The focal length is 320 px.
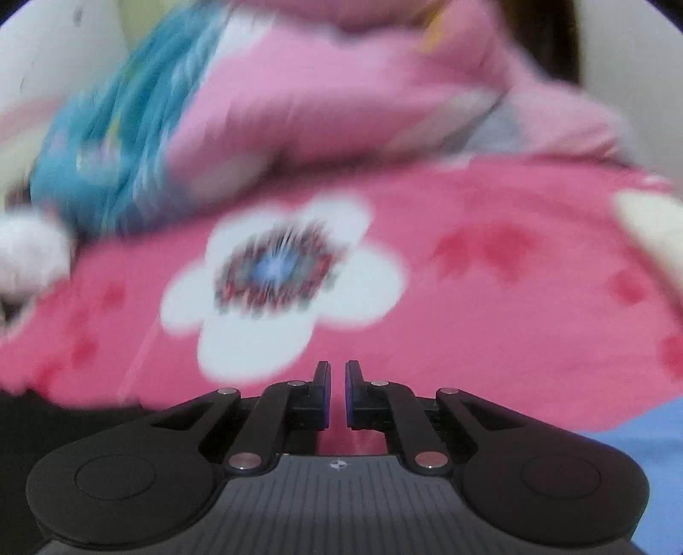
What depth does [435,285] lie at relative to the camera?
25.0cm

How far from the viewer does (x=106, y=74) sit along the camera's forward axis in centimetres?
50.1

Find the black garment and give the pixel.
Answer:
(25, 419)

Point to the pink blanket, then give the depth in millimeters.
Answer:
[512, 320], 209 millimeters

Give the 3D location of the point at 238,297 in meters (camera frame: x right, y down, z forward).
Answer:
(-0.093, 0.004, 0.285)

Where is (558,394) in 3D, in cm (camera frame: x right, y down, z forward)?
(13.8, 6.4, 15.8)

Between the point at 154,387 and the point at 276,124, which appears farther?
the point at 276,124

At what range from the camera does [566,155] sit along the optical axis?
0.363 meters

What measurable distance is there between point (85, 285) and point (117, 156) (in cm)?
22.8

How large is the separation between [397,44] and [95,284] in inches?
23.99

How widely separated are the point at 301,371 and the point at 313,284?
0.091 m

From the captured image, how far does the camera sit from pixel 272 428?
0.228 feet

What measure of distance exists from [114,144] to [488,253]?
0.617m

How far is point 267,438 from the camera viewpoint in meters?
0.065

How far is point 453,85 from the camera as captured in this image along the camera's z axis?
37.8 cm

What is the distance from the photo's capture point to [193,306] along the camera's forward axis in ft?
0.951

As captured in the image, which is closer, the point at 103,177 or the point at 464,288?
the point at 464,288

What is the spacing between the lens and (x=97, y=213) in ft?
1.360
